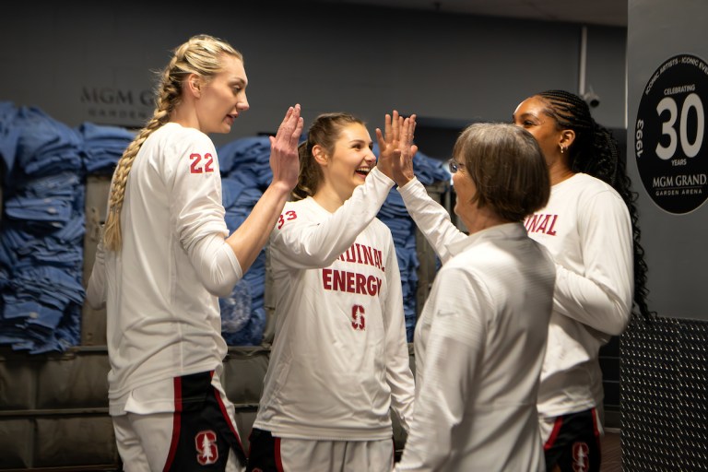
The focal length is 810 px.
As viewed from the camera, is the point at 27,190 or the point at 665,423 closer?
the point at 665,423

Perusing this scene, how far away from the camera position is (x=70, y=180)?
4371 mm

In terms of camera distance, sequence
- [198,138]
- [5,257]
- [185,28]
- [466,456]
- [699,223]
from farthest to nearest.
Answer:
[185,28], [5,257], [699,223], [198,138], [466,456]

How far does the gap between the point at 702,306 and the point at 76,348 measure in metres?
3.12

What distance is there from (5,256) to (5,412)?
0.81m

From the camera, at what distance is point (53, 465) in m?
4.32

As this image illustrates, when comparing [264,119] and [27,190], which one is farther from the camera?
[264,119]

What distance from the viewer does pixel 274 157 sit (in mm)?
2176

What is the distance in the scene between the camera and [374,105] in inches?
310

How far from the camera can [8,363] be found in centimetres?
429

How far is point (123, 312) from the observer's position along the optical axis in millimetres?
2027

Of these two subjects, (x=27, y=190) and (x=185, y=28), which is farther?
(x=185, y=28)

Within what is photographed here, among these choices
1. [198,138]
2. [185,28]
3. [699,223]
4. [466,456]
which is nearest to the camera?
[466,456]

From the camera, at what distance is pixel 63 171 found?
14.4ft

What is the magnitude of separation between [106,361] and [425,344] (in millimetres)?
3159

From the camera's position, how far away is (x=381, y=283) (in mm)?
2730

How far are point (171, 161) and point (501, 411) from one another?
101 cm

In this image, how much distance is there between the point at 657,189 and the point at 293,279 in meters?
1.49

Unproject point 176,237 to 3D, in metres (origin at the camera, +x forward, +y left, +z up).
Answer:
(2.03, 0.44, 0.00)

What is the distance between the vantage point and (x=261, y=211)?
2.06 meters

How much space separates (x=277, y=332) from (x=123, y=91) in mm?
5100

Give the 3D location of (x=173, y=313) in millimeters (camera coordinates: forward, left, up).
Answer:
(1997, 443, -191)

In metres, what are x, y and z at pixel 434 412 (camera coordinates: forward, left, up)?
(1.47, -0.15, -0.32)
